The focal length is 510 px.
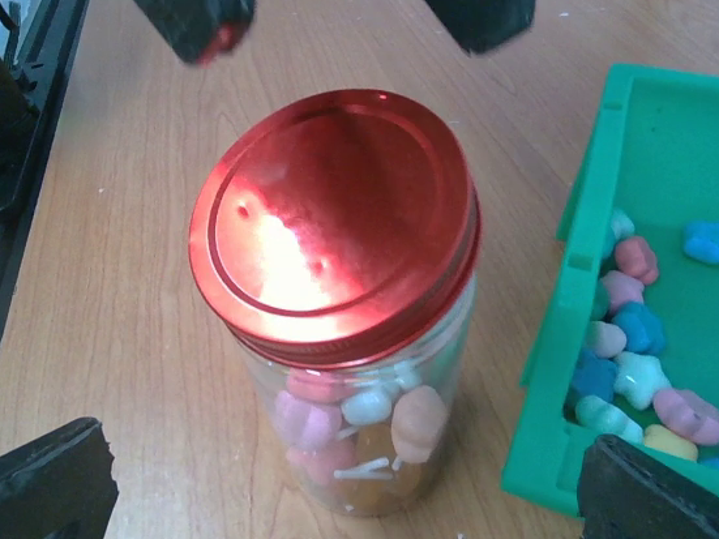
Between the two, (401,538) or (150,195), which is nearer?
(401,538)

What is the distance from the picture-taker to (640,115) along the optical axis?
0.757 feet

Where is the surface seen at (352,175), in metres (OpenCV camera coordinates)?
(-0.001, -0.020, 0.108)

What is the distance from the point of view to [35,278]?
0.271 meters

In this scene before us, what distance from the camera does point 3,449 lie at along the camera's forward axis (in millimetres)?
209

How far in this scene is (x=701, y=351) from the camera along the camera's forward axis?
0.717ft

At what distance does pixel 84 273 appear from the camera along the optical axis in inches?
10.72

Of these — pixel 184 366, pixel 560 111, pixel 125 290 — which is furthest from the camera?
pixel 560 111

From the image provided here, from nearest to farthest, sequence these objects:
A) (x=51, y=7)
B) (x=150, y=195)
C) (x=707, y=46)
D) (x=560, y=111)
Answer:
(x=150, y=195) → (x=560, y=111) → (x=707, y=46) → (x=51, y=7)

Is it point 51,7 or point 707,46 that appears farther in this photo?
point 51,7

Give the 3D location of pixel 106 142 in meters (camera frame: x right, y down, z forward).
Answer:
(-0.177, -0.088, 0.351)

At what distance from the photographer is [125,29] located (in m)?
0.468

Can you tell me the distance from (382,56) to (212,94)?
0.449ft

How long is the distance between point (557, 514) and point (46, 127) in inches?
16.01

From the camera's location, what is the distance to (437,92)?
368 millimetres

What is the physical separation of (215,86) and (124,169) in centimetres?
10.6

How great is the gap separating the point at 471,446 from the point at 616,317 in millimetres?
82

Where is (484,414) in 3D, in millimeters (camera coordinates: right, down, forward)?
(51, 59, 209)

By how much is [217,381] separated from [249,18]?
0.185 meters

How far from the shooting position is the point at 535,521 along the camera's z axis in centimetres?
18.2

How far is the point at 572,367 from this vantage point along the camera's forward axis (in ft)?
0.496

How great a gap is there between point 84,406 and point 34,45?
1.319 feet

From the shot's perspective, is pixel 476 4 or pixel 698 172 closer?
pixel 476 4
